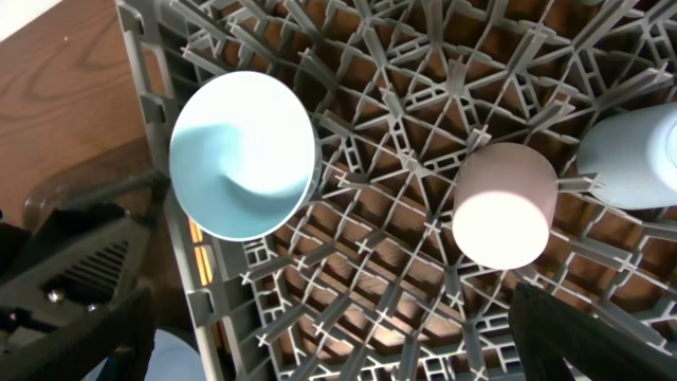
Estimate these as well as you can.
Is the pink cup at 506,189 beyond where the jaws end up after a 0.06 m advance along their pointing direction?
Yes

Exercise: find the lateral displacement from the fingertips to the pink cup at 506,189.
0.105 m to the right

